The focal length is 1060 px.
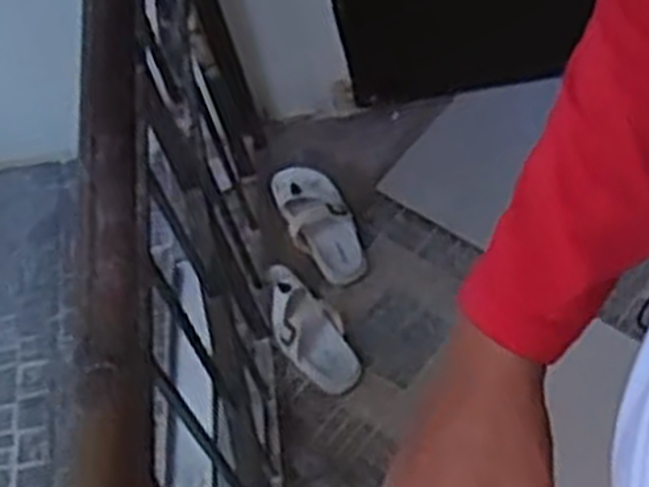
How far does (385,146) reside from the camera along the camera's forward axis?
6.253ft

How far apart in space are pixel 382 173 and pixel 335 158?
8.7cm

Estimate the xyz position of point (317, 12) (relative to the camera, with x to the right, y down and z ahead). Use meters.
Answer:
(-0.005, -0.386, 1.794)

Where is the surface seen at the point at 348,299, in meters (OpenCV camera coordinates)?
(0.044, 0.091, 1.730)

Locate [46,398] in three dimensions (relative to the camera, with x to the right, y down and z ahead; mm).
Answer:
(-428, 244, 1723)

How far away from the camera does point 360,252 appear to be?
1.76 meters

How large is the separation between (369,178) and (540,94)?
1.167 ft

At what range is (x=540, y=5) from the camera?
200.2 centimetres

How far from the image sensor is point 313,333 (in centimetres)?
165.6

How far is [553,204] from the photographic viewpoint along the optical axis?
0.47 meters

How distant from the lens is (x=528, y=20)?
6.545 feet

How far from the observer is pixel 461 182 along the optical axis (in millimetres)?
1832

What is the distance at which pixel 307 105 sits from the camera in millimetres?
1921

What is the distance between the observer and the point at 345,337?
167.7 centimetres

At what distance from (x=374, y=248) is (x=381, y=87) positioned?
34.5 cm
